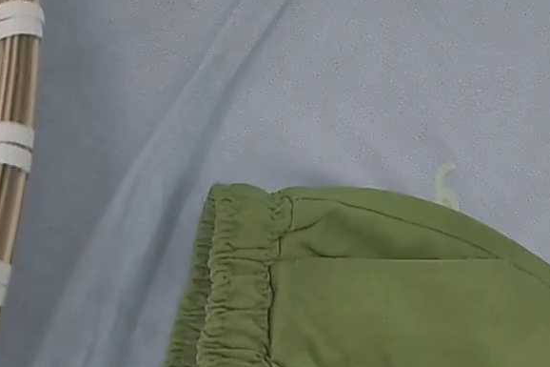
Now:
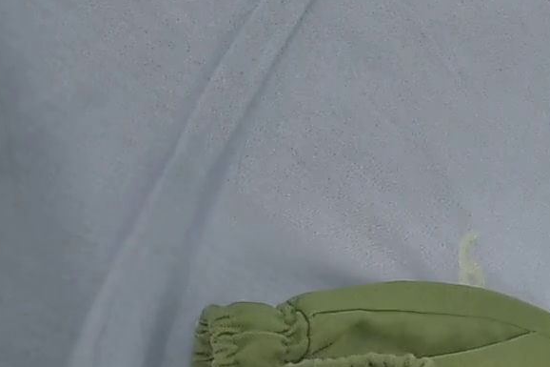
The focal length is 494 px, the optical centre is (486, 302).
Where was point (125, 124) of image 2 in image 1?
[163, 44]
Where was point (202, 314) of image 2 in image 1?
[210, 191]
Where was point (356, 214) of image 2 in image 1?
[345, 133]
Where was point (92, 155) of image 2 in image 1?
[137, 65]
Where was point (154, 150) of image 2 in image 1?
[184, 65]
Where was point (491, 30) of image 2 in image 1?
out of view
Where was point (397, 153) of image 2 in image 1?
[386, 89]
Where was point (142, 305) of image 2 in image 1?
[165, 178]
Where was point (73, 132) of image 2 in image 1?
[124, 47]
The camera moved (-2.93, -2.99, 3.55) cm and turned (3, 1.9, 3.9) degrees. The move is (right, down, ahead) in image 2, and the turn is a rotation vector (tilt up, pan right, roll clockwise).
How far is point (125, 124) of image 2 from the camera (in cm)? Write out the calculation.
Same point in image 1: (163, 44)
Lens distortion: too large to triangulate
Estimated depth ≈ 12.1 cm
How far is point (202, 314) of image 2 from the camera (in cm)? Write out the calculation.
Same point in image 1: (210, 191)
Lens distortion: too large to triangulate
Estimated depth ≈ 13.3 cm
